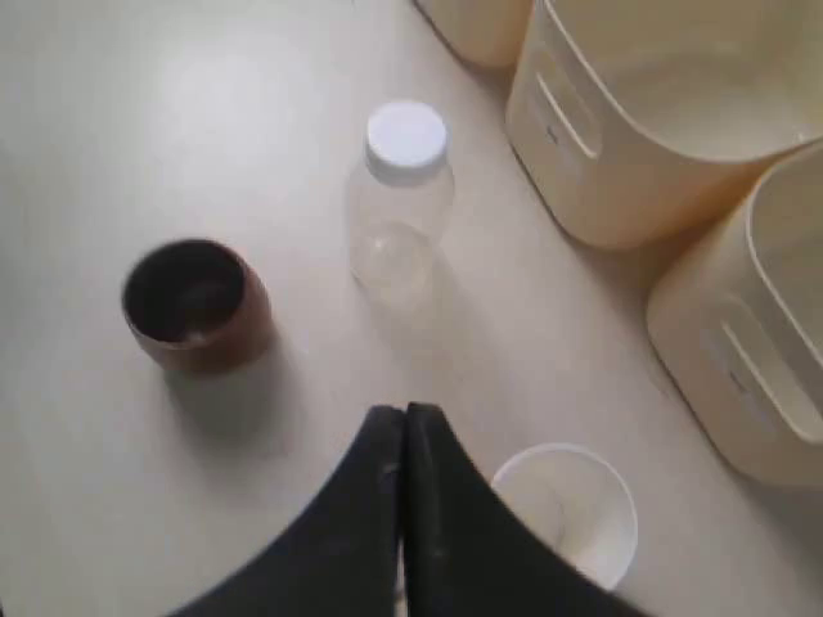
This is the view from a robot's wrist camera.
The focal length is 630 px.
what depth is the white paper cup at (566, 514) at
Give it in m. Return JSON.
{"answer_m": 0.378}
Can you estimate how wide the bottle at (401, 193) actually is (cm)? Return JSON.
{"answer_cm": 5.9}
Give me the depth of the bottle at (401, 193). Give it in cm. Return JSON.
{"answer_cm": 30.9}
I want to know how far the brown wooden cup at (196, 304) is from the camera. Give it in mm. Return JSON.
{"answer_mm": 383}
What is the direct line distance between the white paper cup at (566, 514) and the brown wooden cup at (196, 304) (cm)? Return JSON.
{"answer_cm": 25.4}
